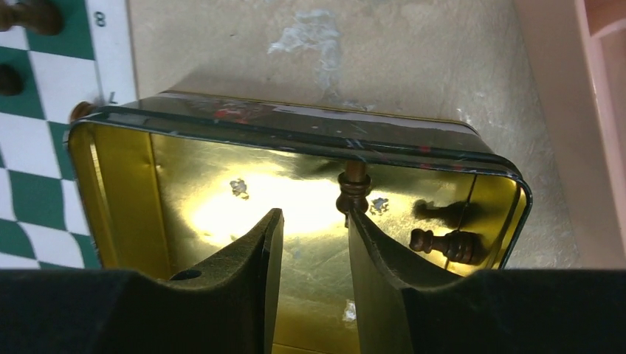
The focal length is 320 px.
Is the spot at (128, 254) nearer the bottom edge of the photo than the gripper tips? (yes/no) Yes.
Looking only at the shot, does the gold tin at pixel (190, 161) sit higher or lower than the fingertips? Higher.
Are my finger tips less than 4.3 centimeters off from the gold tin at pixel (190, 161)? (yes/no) No.
